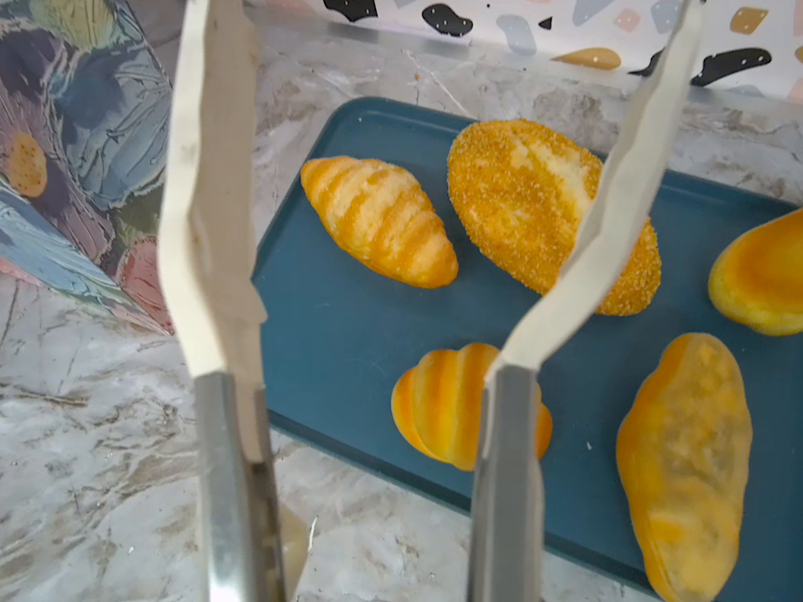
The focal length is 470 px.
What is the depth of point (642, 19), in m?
0.398
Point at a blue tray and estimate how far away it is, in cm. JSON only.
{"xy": [349, 328], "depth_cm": 32.5}
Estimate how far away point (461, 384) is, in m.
0.258
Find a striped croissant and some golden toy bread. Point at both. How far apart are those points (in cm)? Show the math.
Striped croissant: at (372, 206), depth ~ 30.7 cm
Golden toy bread: at (437, 392), depth ~ 26.3 cm
Offset in the image plane ~ 11.4 cm
Depth offset = 30.7 - 26.3 = 4.4 cm
Distance = sqrt(offset in the image plane**2 + depth offset**2) = sqrt(11.4**2 + 4.4**2) = 12.2 cm
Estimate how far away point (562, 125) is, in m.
0.392
